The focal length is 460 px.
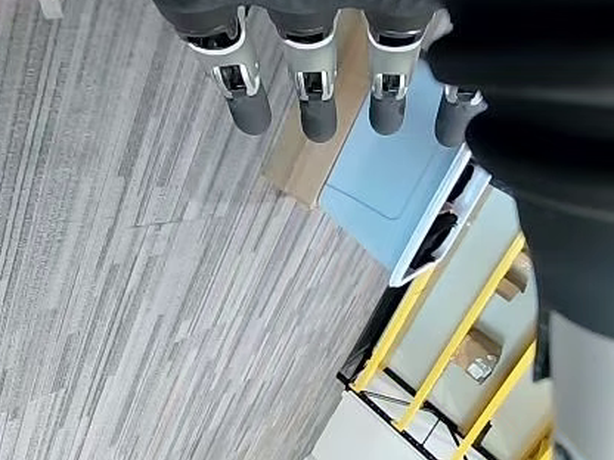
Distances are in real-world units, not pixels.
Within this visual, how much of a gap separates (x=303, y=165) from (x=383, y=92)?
0.87 meters

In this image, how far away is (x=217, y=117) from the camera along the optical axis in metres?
0.88

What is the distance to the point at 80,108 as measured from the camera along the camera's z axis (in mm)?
687

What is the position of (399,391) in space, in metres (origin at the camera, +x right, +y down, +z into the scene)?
(0.497, 0.867, 2.449)

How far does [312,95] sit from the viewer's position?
170mm

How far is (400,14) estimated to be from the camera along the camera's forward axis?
111 millimetres

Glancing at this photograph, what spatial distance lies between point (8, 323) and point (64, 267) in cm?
12.2

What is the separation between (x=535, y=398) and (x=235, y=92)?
2.38 metres

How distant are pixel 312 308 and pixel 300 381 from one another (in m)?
0.50

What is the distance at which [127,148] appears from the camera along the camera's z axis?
78.1cm

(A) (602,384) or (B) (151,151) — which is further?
(B) (151,151)

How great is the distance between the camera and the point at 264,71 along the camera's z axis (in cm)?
88.4

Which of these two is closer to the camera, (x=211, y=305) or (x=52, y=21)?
(x=52, y=21)

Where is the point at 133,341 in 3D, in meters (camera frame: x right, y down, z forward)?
(-0.384, 0.249, 1.067)

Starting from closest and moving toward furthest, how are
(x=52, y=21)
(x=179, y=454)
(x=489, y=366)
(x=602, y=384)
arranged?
(x=602, y=384)
(x=52, y=21)
(x=179, y=454)
(x=489, y=366)

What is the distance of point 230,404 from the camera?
1632 mm

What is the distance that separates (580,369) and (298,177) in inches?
38.93

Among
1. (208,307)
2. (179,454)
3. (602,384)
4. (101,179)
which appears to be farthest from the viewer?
(179,454)

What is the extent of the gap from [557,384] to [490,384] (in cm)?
239.9

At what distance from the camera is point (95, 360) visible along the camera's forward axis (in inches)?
39.75

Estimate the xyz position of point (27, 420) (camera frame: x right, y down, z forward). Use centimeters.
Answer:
(-54.7, 37.6, 96.0)

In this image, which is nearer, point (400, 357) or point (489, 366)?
point (489, 366)

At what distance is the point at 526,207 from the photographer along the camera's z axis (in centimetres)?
6.5
